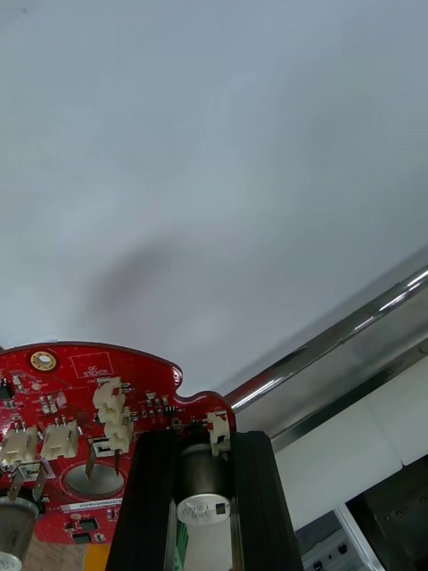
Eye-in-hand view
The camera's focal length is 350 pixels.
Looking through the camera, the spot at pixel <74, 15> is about 12cm away.
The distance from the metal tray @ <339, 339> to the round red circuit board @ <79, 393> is 14cm.
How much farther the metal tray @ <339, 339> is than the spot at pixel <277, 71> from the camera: 5cm.
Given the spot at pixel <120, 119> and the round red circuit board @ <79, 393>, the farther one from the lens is the spot at pixel <120, 119>.
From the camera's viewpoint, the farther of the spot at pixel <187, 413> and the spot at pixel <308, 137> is the spot at pixel <308, 137>.
